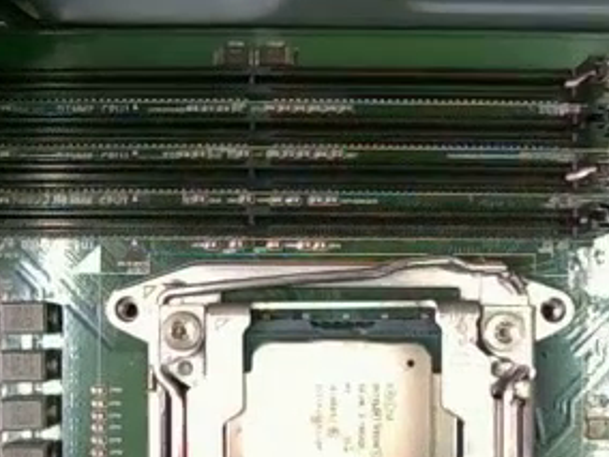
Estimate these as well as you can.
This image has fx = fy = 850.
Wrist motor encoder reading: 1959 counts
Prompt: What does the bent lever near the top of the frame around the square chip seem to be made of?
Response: Shiny metal

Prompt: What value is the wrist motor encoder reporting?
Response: 1959 counts

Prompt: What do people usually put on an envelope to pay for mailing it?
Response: A postage stamp

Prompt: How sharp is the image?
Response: It is somewhat soft and grainy, so the small printed text is hard to read.

Prompt: distance camera the spot at (5, 13)
A rough figure will do. Reply in plain English.
Response: Roughly 191mm from the viewpoint.

Prompt: What is the distance between the camera and the cpu cover @ (346, 299)? A rough figure will do. Reply in plain English.
Response: It's roughly 187mm from the lens.

Prompt: What's the camera depth reading for the spot at (296, 65)? A rough figure will do. Reply in plain English.
Response: Depth: 192mm.

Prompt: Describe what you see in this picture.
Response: It is a close view from above of a green circuit board, with a processor held in a metal socket frame below a row of long dark memory slots.

Prompt: distance camera the spot at (498, 247)
A rough figure will do. Reply in plain English.
Response: 191mm or so.

